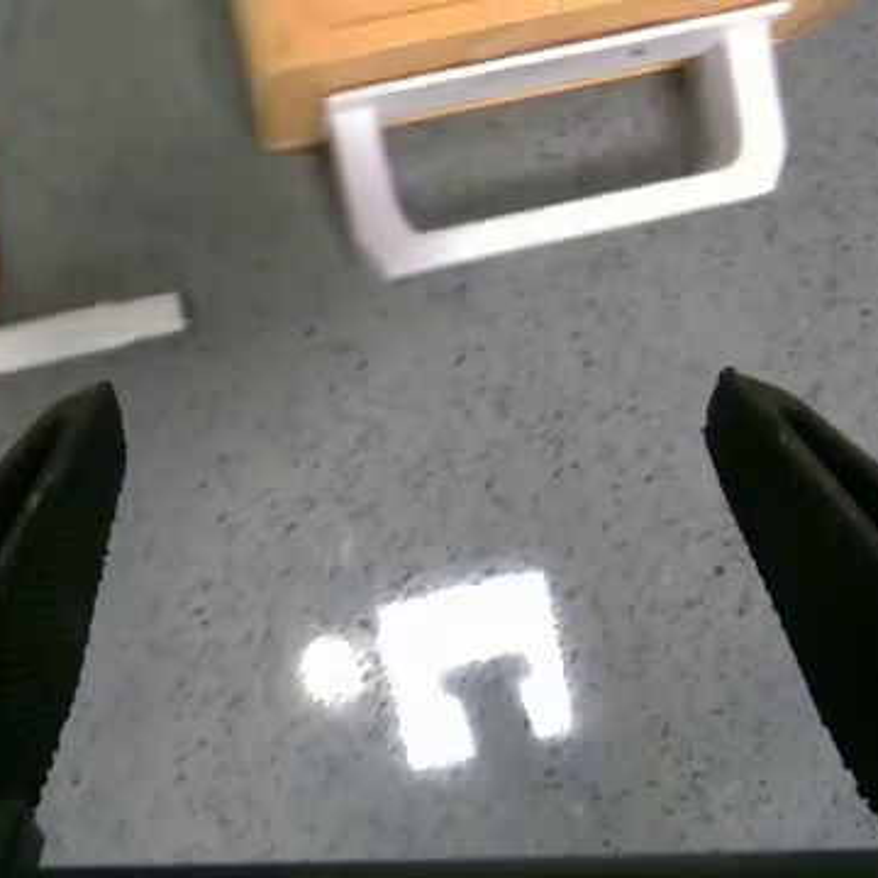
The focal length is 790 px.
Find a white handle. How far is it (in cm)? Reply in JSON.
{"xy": [723, 40], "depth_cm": 25.3}
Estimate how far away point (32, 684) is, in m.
0.084
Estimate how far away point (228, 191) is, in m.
0.289
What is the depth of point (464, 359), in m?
0.298
